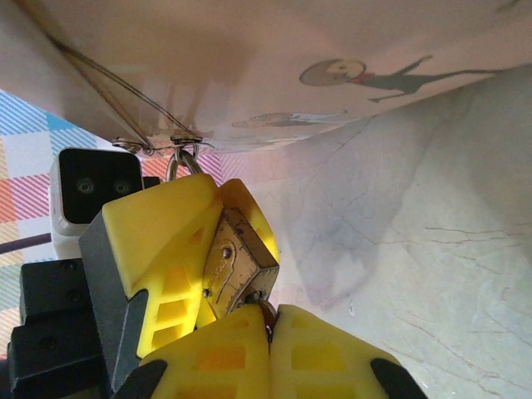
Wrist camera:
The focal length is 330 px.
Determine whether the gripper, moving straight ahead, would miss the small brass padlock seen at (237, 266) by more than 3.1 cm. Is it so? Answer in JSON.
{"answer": false}

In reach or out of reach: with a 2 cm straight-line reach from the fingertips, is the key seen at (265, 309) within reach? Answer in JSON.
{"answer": true}

